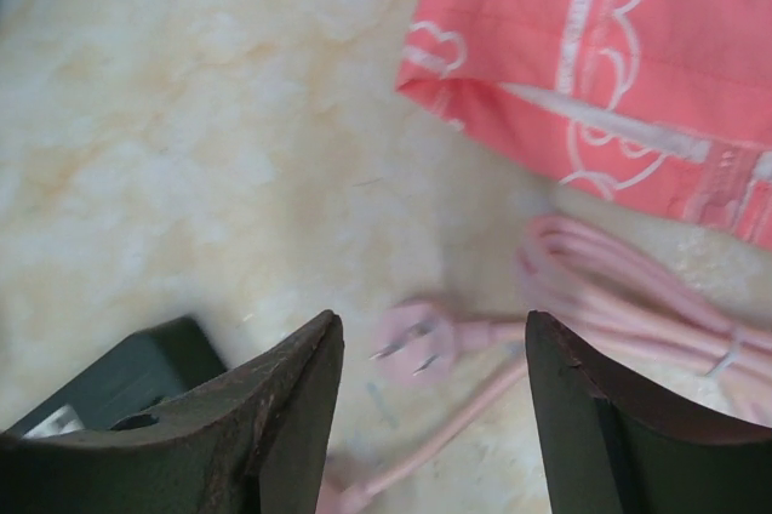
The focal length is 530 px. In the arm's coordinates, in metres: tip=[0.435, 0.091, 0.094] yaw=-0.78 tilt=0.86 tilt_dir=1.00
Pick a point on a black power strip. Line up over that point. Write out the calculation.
Black power strip: at (163, 360)
Where the gripper would land: (481, 291)
Gap right in the picture ~ -0.132 m
Gap up in the picture ~ -0.031 m
Picture right, in the arm's axes = (cos(yaw), sin(yaw)) = (cos(-0.78), sin(-0.78)) = (0.711, -0.703)
Picture up, in the arm's axes = (-sin(yaw), cos(yaw)) = (0.703, 0.711)
Move = gap right * picture right + gap up * picture up = -0.132 * (0.711, -0.703) + (-0.031) * (0.703, 0.711) = (-0.116, 0.071) m
Goal = tip + move = (0.435, 0.091) + (-0.116, 0.071) = (0.319, 0.162) m
Distance to move = sqrt((-0.116)**2 + 0.071**2) = 0.136 m
Lined up to begin with (within 0.02 m)? 0.136 >= 0.02, so no
